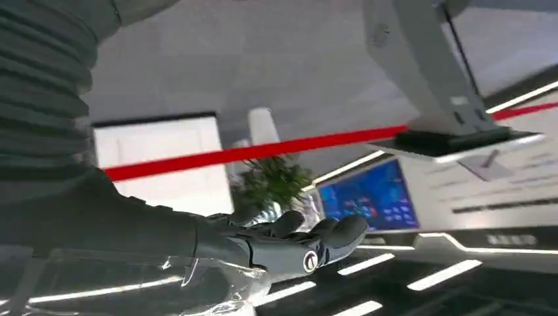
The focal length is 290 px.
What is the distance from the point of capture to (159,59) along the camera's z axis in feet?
5.69

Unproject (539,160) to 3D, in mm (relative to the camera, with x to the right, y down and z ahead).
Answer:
(3993, 7, 4327)

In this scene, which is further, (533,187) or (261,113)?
(533,187)

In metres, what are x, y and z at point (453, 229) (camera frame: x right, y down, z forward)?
(3.533, 1.420, 5.761)

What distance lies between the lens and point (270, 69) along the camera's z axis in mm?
2281

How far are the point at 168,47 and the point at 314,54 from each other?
1092mm

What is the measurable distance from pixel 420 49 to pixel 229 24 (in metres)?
1.06

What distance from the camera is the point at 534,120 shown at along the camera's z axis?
4304 millimetres

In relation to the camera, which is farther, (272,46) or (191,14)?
(272,46)

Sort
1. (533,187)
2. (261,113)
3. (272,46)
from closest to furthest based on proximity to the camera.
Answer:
(272,46), (261,113), (533,187)

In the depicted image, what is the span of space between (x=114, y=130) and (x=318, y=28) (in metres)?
1.80

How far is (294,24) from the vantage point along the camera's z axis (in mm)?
1793

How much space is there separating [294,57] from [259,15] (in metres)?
0.62

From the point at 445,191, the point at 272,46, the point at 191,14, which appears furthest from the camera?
the point at 445,191

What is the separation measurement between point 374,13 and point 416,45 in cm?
23.3

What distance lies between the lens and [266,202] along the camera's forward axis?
9.363 feet

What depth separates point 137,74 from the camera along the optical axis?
1.81 m

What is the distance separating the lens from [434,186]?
19.575 feet

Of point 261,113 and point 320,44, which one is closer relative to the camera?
point 320,44

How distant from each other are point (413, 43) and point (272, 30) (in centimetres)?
101.0

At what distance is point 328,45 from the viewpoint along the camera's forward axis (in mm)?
2146

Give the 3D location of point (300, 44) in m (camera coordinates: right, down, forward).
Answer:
(0.147, -0.827, 2.034)

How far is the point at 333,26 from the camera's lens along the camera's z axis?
193.1 cm
